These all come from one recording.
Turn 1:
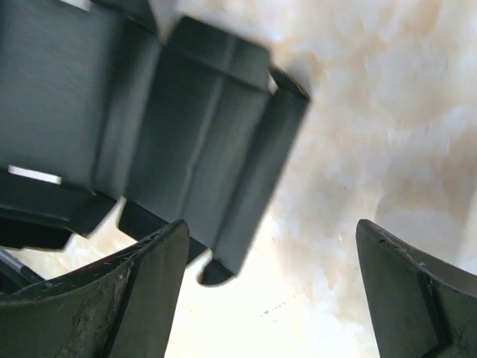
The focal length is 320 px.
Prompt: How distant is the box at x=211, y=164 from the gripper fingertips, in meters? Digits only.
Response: 0.082

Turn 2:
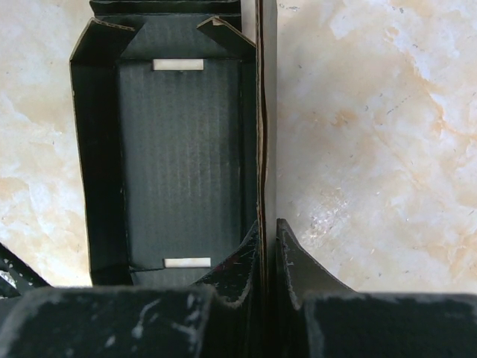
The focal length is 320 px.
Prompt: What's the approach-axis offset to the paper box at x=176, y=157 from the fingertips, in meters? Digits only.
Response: 0.057

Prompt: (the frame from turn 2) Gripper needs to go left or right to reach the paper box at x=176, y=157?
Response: left

